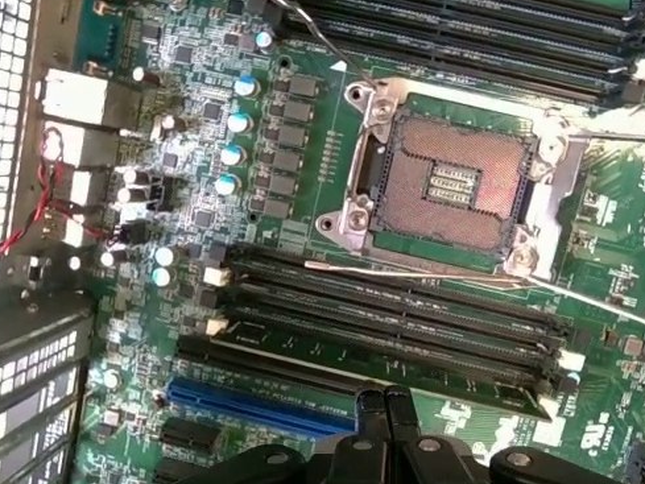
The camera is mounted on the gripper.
**the depth at the motherboard at (322,189)? Round it. Write numbers in words.**
twenty-two centimetres

**Who's closer to the camera, the ram at (373,362) or the spot at (154,422)?**
the ram at (373,362)

**What distance is the open processor socket at (446,182) from the camera at? Round it. Write numbers in words.**
twenty-one centimetres

**the depth at the spot at (182,223)? Round it. Write numbers in words.**
twenty-three centimetres

